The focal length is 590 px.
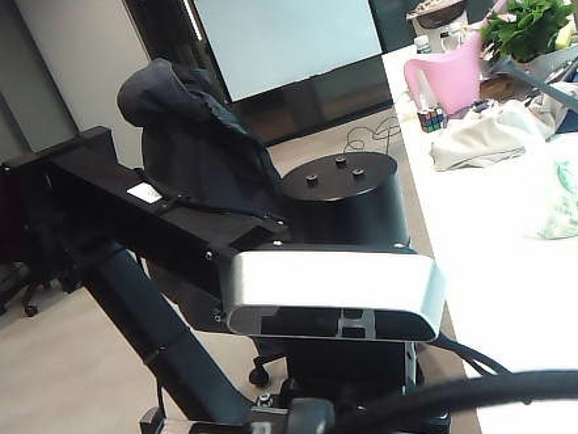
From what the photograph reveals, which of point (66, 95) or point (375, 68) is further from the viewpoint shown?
point (66, 95)

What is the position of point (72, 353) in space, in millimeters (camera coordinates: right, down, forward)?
(-1031, 654, 2981)

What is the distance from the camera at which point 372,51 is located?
14.781ft

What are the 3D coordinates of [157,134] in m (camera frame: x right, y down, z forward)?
(-0.342, -0.217, 1.603)

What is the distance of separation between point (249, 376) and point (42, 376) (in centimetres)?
121.4

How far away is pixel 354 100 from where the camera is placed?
4.906 metres

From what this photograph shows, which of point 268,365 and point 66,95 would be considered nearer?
point 268,365

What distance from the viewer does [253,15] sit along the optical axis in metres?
4.476

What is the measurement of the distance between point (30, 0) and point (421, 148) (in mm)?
4408

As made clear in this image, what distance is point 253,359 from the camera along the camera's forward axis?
2.226 m

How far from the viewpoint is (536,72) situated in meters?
1.493

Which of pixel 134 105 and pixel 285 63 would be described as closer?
pixel 134 105

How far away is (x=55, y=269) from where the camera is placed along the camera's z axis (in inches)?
20.09

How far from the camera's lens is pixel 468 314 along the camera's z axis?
0.800m

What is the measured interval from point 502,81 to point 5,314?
3419 millimetres

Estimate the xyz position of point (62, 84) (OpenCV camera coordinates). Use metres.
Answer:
(-1.885, -1.108, 5.202)

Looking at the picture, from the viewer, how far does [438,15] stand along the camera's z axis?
7.437ft

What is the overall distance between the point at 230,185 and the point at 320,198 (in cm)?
133.9

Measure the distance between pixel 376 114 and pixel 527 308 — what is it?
434.4 centimetres

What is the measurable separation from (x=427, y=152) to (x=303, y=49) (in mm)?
3215

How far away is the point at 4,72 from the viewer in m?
4.692

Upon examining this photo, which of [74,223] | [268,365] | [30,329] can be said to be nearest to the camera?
[74,223]

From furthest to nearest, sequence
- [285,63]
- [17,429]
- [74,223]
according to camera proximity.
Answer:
[285,63] > [17,429] > [74,223]
